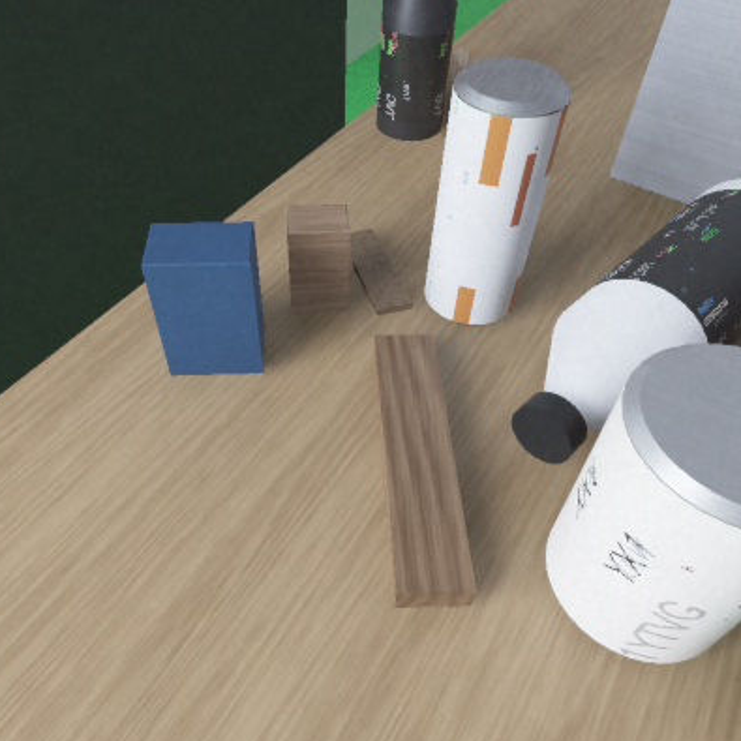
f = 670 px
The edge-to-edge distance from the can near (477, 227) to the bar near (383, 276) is 9 mm.
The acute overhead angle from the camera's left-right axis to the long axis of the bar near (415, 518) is 87°.
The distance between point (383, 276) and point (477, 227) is 88 mm.
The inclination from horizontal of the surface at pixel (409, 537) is 0°.
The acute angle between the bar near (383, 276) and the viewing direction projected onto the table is 21°.
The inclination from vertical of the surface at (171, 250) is 90°.
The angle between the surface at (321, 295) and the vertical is 0°.
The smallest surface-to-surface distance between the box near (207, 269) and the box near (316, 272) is 21 mm.
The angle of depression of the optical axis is 48°.
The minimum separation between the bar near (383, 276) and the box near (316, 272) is 10 mm.
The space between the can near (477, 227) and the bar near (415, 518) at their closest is 25 mm.
